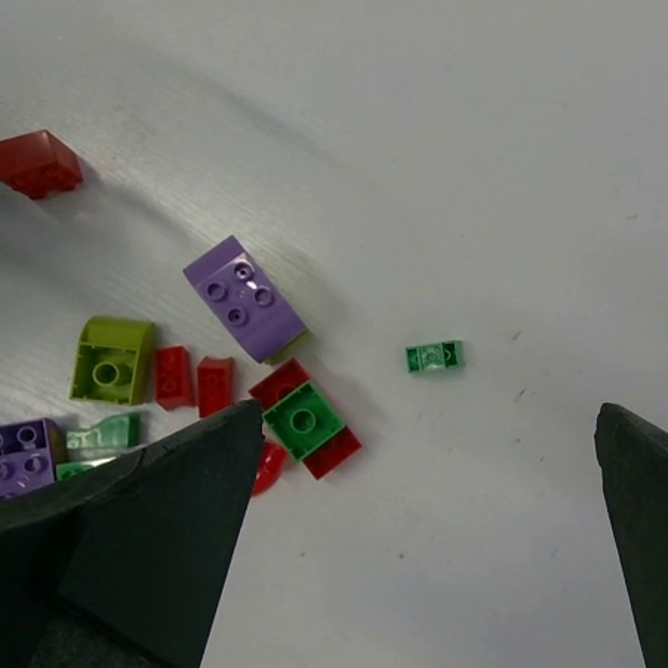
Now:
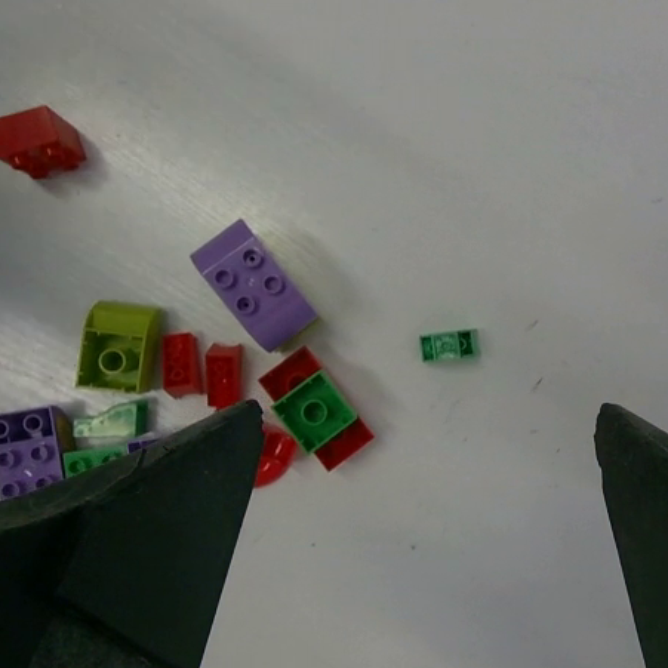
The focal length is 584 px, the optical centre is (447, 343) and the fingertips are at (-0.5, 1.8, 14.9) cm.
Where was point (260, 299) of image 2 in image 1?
[250, 310]
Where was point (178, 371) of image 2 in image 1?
[170, 382]
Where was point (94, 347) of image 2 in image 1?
[88, 360]
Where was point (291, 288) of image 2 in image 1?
[280, 300]
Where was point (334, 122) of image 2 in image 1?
[322, 145]
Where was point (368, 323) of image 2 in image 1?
[355, 336]
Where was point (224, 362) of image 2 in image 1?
[215, 374]
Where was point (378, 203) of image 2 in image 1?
[365, 221]
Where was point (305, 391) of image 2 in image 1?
[294, 401]
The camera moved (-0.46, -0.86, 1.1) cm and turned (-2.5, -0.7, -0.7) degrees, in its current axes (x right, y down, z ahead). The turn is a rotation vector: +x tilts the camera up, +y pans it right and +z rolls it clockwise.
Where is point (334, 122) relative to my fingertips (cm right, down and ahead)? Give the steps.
Same point in image 1: (322, 145)
Lens distortion: small
Corrected for the turn = (322, 145) rotated by (2.5, 0.7, 0.7) degrees = (330, 115)
Parallax in y = 115 - 122 = -7 px, too small to triangulate
Depth ~ 34.2 cm
Right of the camera ~ -6.7 cm
Down from the camera ~ -13.1 cm
Offset = (right, down, depth) - fingertips = (-6.7, -13.1, 34.2) - (-0.5, 1.8, 14.9) = (-6.2, -14.9, 19.3) cm
Would the fingertips close on that exact spot? no
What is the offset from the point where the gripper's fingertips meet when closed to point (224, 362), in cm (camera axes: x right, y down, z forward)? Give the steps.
Same point in image 1: (215, 374)
Lens distortion: small
Corrected for the turn = (215, 374) rotated by (2.5, 0.7, 0.7) degrees = (223, 346)
Parallax in y = 346 - 362 = -16 px
Pixels from centre = 346 - 343 = 3 px
Depth = (focal length * move down - pixels from centre * move ahead) / parallax = (584 * (-0.86) - 3 * 1.1) / (-16) = (-502.24 - 3.3) / (-16) = -505.54 / (-16) = 31.6 cm
Right of the camera = (x - centre x) * depth / focal length = (224 - 447) * 31.6 / 584 = -12.1 cm
Down from the camera = (y - centre y) * depth / focal length = (362 - 343) * 31.6 / 584 = 1.0 cm
Offset = (right, down, depth) - fingertips = (-12.1, 1.0, 31.6) - (-0.5, 1.8, 14.9) = (-11.6, -0.8, 16.7) cm
Would the fingertips close on that exact spot? no
